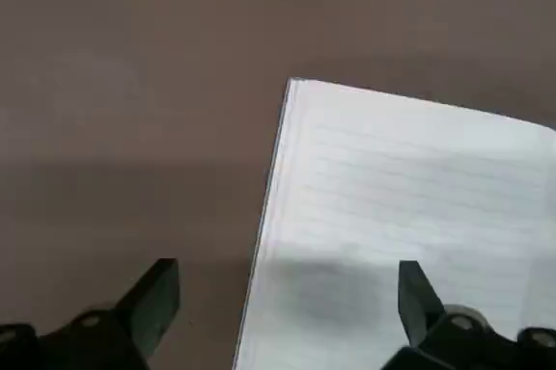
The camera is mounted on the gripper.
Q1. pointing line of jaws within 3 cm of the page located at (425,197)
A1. nope

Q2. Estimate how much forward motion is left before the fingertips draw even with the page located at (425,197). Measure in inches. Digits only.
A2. 2

